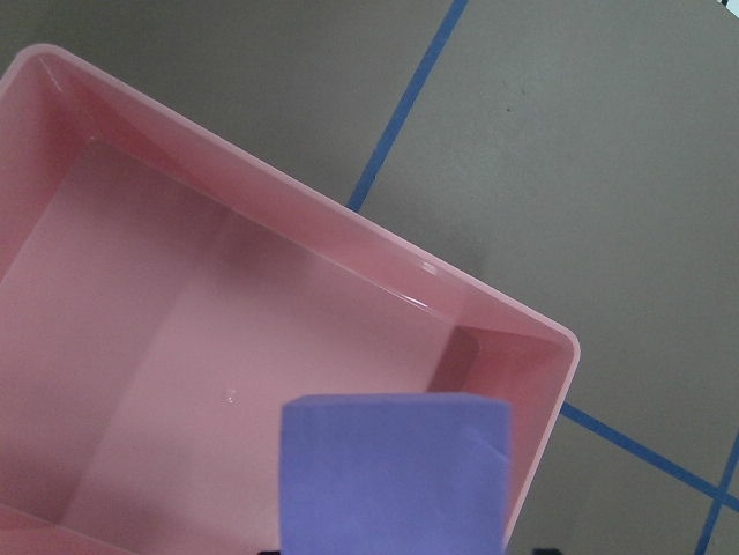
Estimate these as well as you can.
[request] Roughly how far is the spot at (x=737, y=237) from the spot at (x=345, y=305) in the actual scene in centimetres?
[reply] ~35.4 cm.
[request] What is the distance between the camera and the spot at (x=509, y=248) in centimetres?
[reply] ~40.9 cm.
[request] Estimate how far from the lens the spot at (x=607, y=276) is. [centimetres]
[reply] ~42.9 cm.
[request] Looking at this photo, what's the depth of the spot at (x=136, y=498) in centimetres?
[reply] ~33.0 cm.
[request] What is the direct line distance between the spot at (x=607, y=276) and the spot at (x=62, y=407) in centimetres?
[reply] ~39.9 cm.
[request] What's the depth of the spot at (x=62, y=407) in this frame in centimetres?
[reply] ~32.3 cm.
